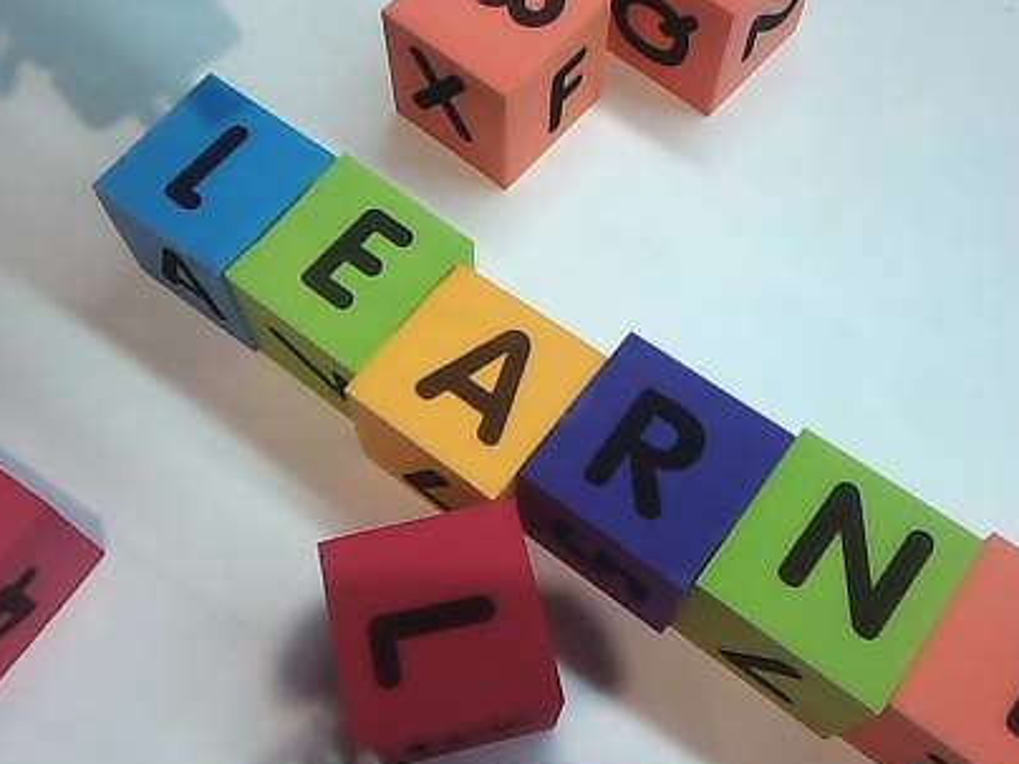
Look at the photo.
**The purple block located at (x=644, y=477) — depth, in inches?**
11.2 inches, roughly.

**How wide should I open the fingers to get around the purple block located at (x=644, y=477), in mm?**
It's about 49 millimeters across.

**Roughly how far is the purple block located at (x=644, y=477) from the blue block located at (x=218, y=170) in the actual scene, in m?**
About 0.149 meters.

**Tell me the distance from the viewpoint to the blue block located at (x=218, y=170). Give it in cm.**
33.0 centimeters, roughly.

